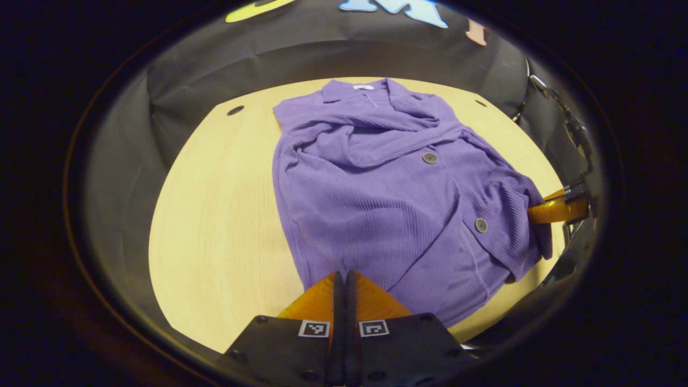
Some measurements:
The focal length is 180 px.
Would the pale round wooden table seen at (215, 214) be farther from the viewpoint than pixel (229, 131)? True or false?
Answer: false
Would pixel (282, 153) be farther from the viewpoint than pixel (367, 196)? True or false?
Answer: true
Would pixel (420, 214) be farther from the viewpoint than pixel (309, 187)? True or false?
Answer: false
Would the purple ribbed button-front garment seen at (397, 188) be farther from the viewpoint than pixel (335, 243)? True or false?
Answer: true
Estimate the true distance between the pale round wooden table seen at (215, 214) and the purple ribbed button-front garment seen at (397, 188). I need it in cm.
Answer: 26.3
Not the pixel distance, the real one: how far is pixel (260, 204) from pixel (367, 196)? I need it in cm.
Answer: 14.0
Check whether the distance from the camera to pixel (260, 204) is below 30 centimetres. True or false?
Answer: true
